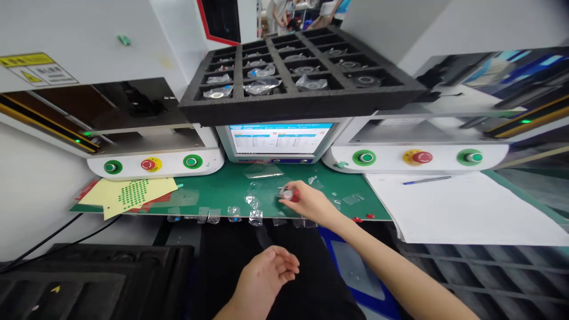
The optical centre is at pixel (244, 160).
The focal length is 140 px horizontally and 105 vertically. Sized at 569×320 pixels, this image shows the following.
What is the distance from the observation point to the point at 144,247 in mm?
356

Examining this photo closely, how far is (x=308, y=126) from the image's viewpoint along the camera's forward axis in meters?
0.303

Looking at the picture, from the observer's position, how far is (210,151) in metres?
0.425

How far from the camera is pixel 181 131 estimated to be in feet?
1.553

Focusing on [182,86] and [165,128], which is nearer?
[182,86]

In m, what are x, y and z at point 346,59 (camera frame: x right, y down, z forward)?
(0.174, -0.229, 0.243)

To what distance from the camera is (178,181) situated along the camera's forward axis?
1.501ft

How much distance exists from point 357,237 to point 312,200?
3.76 inches

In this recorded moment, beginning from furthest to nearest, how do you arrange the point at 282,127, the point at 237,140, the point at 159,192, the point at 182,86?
the point at 159,192, the point at 237,140, the point at 282,127, the point at 182,86

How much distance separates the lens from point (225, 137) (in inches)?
13.98

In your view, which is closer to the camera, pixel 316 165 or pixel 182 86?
pixel 182 86

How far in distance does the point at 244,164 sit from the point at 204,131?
19.7 centimetres

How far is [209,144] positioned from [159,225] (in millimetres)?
780

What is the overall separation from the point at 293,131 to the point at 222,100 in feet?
0.630

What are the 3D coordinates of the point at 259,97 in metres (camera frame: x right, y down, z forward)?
(0.019, -0.110, 0.189)

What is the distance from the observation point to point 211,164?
43.3cm

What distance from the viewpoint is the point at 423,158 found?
0.359 m

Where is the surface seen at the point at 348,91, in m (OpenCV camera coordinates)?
(0.129, -0.115, 0.178)

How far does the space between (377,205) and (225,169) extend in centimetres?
43.0

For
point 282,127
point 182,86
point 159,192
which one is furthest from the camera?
point 159,192

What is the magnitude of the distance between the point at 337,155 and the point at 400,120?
0.725ft

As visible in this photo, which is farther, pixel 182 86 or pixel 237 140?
pixel 237 140

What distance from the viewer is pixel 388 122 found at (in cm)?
40.5
